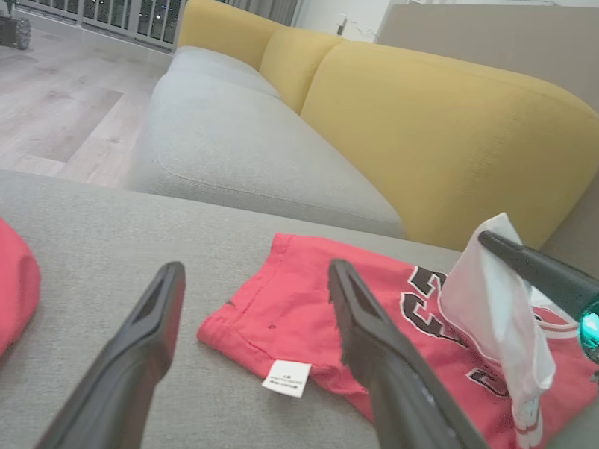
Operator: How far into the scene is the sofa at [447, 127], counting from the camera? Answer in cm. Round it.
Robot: 84 cm
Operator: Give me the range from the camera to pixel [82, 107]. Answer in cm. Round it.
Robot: 172 cm
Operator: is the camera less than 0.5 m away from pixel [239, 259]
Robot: yes
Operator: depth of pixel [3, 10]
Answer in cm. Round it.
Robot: 221 cm
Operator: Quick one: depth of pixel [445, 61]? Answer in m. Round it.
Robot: 0.98 m
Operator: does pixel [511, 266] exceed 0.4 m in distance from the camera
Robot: no
